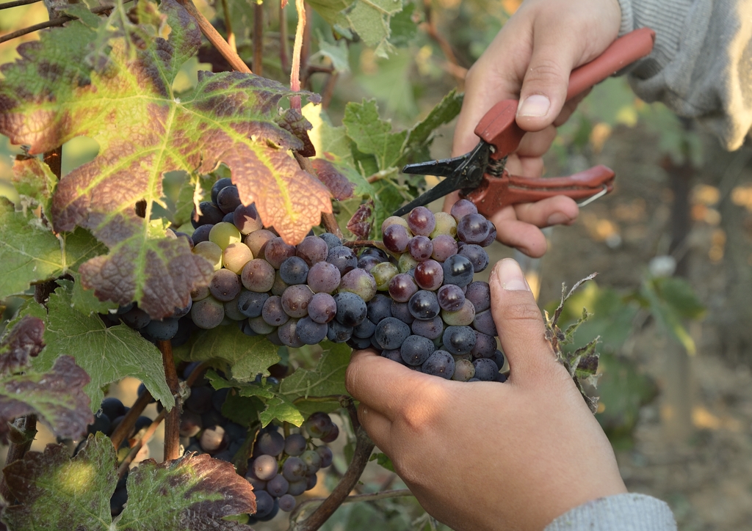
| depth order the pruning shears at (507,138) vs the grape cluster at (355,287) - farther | pruning shears |
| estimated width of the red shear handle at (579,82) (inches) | 0.6 |
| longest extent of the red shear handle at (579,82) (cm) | 13.5 |
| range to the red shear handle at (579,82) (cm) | 62.5 |
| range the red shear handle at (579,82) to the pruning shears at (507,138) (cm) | 9.0 |
